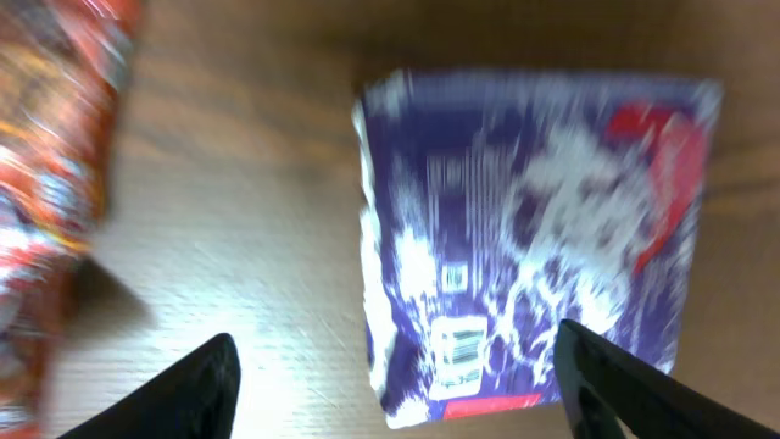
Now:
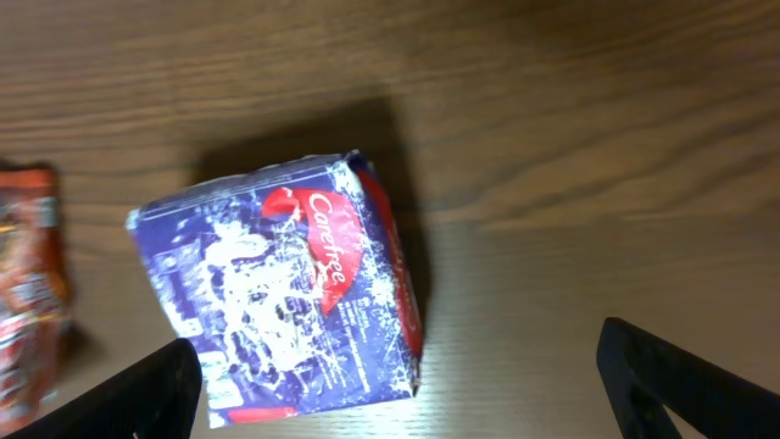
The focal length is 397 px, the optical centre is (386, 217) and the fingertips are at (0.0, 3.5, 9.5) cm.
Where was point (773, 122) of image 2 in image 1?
out of view
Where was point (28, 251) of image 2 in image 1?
[80, 118]
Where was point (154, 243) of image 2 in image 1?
[432, 139]
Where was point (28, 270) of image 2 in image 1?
[68, 150]
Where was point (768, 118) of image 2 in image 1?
out of view
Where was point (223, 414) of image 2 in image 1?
[439, 406]
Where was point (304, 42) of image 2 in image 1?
out of view
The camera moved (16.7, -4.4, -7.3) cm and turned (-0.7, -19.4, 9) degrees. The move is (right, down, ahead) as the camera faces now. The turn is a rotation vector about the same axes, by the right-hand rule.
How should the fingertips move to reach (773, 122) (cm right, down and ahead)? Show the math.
Match in image 1: out of view, so can't triangulate
Estimated depth ~ 19.9 cm
Right of the camera ~ 19.6 cm
Down from the camera ~ -4.8 cm
From the fingertips = (right, down, depth) - fingertips = (19.6, -4.8, 19.9) - (0.0, 3.5, 9.5) = (19.6, -8.3, 10.4) cm
Would the fingertips close on that exact spot? no
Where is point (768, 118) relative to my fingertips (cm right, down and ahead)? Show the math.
Match in image 1: out of view, so can't triangulate
Estimated depth ~ 19.9 cm
Right of the camera ~ 19.4 cm
Down from the camera ~ -5.0 cm
From the fingertips = (right, down, depth) - fingertips = (19.4, -5.0, 19.9) - (0.0, 3.5, 9.5) = (19.4, -8.5, 10.4) cm
Would the fingertips close on that exact spot? no
